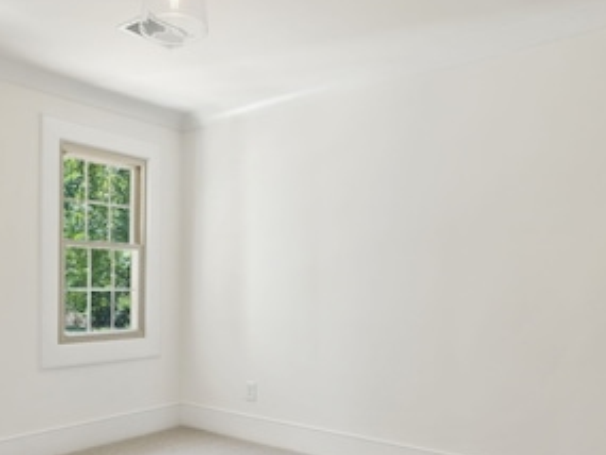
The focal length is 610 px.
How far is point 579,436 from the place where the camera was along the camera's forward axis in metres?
3.39

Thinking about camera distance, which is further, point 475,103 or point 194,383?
point 194,383

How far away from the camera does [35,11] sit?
9.40ft

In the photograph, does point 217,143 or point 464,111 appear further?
point 217,143

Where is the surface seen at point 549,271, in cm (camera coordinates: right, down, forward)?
(123, 25, 355)

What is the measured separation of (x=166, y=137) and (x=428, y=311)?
2338mm

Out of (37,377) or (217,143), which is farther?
(217,143)

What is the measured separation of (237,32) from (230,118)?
1.38 m

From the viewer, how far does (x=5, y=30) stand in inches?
120

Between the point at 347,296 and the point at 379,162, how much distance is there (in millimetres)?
866

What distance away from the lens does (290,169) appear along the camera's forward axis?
4368 millimetres

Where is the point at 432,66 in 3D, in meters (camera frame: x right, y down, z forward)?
(0.70, -0.92, 3.93)

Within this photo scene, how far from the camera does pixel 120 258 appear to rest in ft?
14.3

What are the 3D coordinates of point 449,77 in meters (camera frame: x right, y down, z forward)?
(0.79, -0.84, 3.90)

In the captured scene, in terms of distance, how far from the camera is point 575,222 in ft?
11.5

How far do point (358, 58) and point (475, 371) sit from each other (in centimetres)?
191

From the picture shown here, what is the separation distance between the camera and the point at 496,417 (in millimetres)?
3589

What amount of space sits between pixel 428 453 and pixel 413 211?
4.74ft

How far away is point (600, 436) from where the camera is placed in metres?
3.35

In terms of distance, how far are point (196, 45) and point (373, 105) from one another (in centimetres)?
123

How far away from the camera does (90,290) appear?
13.5 ft
